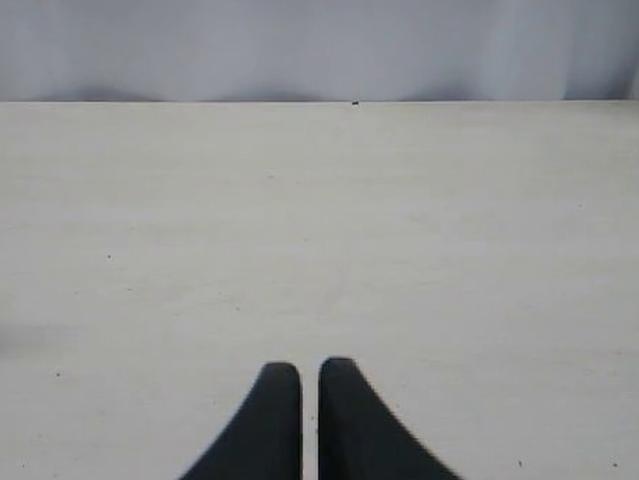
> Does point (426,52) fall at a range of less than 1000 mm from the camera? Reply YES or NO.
YES
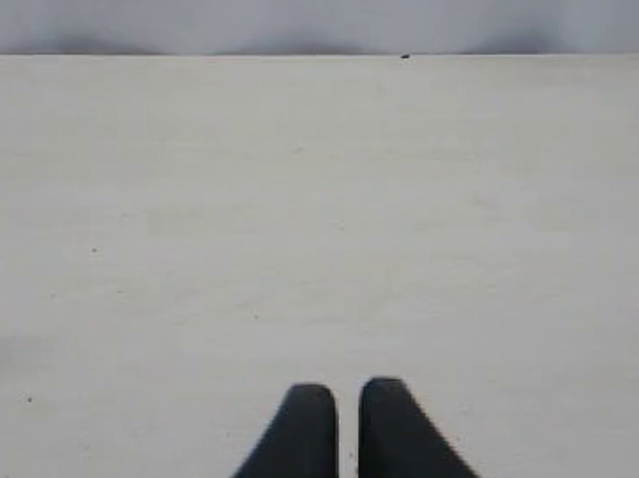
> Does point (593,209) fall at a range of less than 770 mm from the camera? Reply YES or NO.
YES
